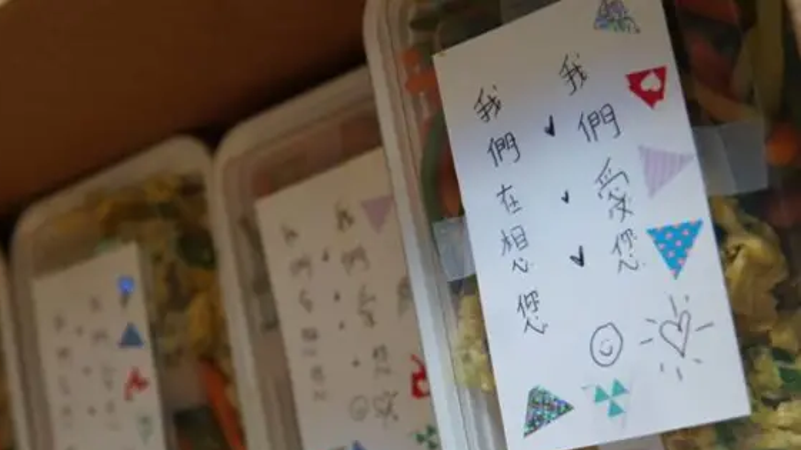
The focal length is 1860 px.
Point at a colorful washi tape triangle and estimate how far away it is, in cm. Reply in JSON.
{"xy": [676, 243], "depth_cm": 43.6}
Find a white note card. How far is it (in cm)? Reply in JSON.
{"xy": [350, 332], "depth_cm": 55.3}
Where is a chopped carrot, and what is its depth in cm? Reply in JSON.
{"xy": [223, 409], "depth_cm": 59.3}
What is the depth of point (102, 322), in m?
0.610
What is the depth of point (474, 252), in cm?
46.4
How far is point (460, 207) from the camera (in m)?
0.477
